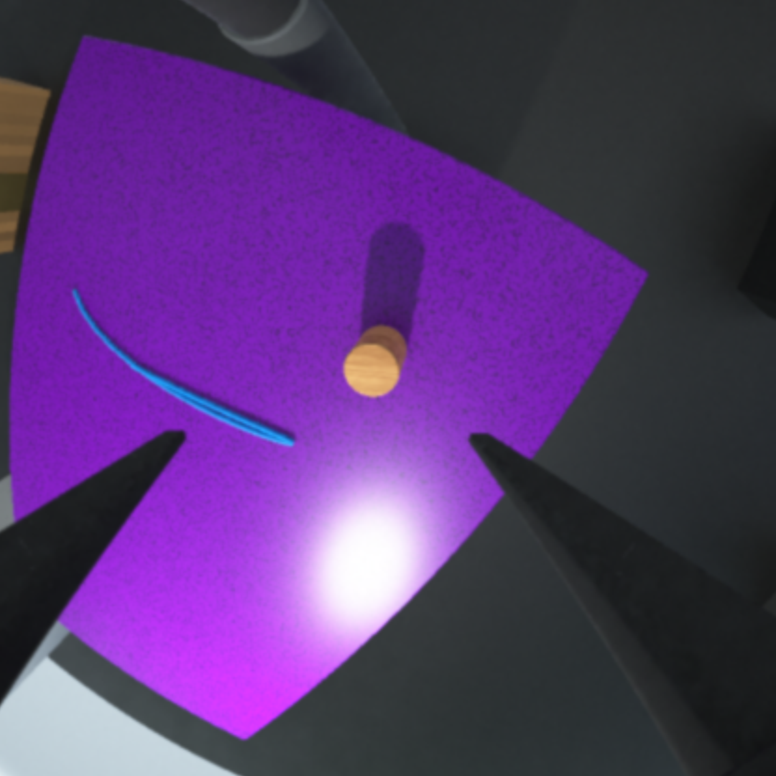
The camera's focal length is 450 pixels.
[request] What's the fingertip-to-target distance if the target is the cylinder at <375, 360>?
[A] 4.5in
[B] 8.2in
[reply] B
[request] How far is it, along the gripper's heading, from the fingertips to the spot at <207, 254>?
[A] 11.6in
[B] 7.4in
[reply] A
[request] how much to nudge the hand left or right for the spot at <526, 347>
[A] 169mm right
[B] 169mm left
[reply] A
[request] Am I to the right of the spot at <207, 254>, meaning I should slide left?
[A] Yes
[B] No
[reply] A
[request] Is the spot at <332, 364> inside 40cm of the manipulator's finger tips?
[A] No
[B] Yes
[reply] B
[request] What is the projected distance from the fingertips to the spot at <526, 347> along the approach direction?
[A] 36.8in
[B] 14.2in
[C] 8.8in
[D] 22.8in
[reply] C
